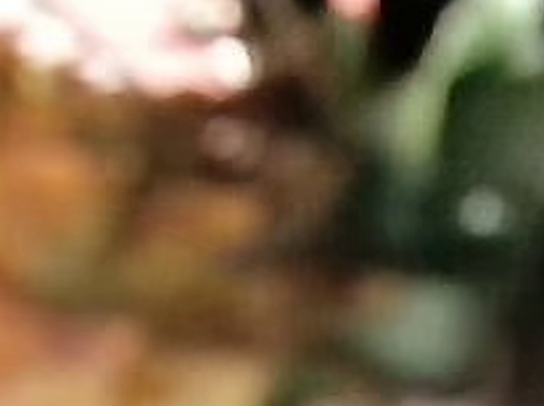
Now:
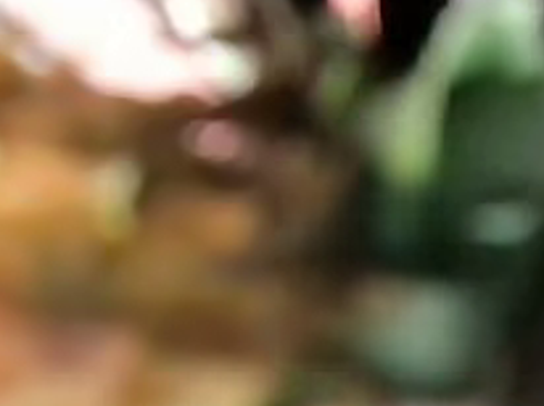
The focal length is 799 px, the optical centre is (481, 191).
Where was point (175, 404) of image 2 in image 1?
moved
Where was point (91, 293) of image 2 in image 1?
moved
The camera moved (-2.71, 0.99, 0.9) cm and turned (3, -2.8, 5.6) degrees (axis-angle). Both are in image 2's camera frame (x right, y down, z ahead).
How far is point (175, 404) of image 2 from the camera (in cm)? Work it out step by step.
Same point in image 1: it moved, so can't triangulate
Depth by eye ≈ 8.2 cm
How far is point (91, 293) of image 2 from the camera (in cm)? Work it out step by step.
Same point in image 1: it moved, so can't triangulate
Depth by eye ≈ 8.2 cm
